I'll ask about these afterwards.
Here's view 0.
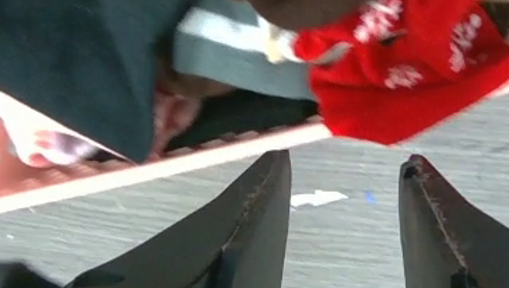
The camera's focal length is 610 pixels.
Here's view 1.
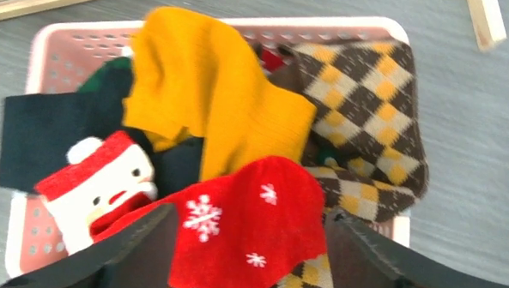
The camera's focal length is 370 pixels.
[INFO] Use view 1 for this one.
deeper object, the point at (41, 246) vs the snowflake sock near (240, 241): the point at (41, 246)
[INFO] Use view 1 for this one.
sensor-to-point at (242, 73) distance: 24 cm
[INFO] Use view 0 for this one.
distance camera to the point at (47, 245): 38 cm
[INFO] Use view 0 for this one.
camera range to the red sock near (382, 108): 20 cm
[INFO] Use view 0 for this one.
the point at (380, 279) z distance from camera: 31 cm
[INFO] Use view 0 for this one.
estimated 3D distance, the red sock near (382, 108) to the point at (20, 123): 16 cm
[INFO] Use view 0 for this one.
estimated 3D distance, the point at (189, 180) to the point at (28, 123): 9 cm
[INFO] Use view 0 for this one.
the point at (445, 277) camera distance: 7 cm
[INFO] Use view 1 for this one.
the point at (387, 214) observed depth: 22 cm
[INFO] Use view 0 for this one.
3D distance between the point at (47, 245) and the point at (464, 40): 28 cm
